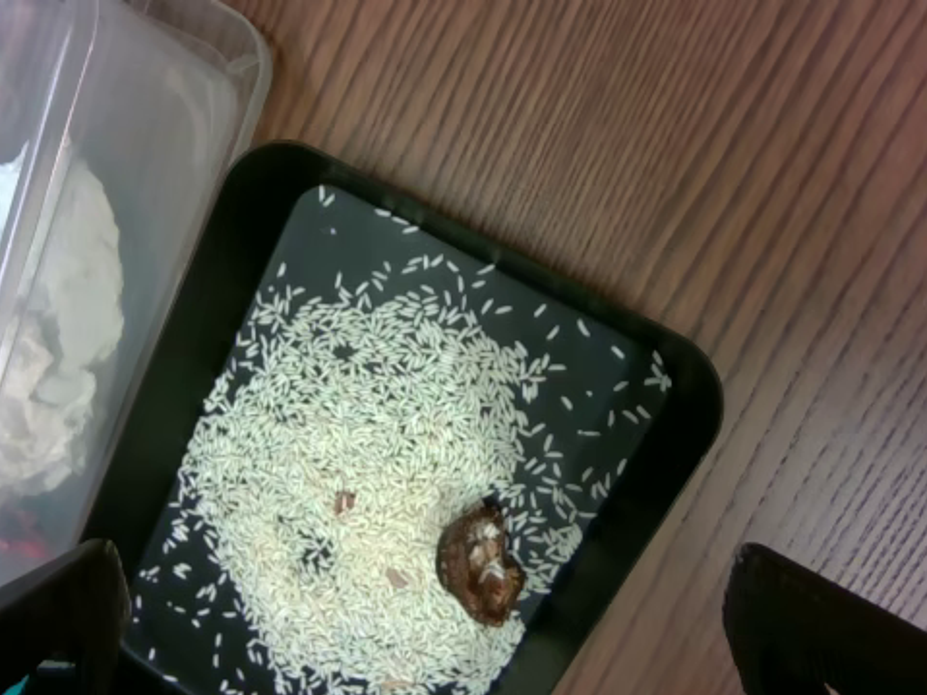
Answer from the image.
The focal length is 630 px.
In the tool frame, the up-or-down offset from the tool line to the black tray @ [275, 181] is 2.9 cm up.
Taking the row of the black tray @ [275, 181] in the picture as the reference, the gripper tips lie below it.
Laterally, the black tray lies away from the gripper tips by 5.7 cm left.
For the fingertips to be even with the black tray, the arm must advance 17.4 cm.
